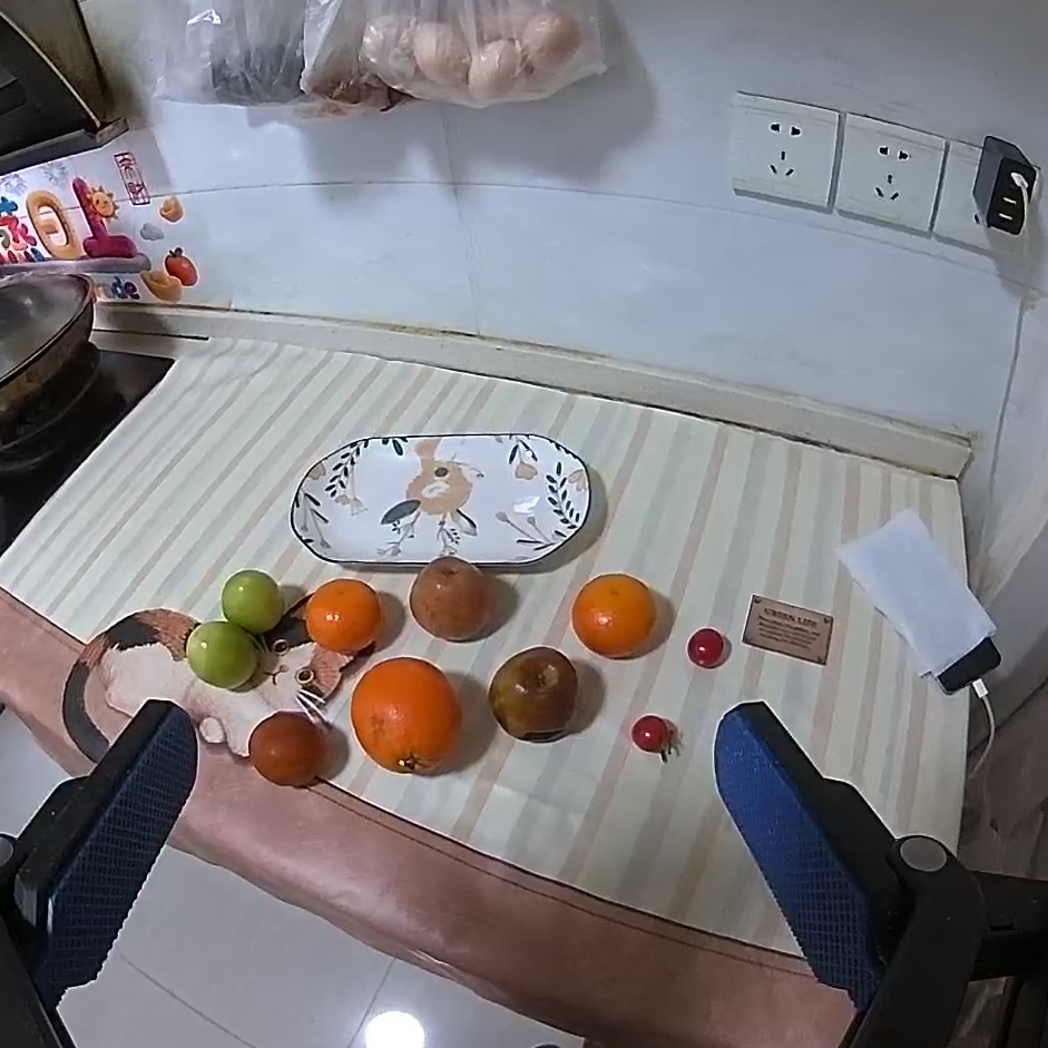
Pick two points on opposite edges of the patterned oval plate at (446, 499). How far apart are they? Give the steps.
True size ≈ 28.7 cm
Edges: (292, 497), (596, 504)
Size in the image = √((596 - 292)² + (504 - 497)²) = 304 px
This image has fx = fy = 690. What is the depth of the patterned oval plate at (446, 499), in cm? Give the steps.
Depth = focal length · true size / size in the image = 690 · 28.7 / 304 = 65.1 cm
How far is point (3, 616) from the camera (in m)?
0.645
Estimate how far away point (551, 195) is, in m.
0.587
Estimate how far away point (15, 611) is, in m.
0.646
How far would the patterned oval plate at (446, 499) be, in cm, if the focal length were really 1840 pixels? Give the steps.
Depth = focal length · true size / size in the image = 1840 · 28.7 / 304 = 173.7 cm
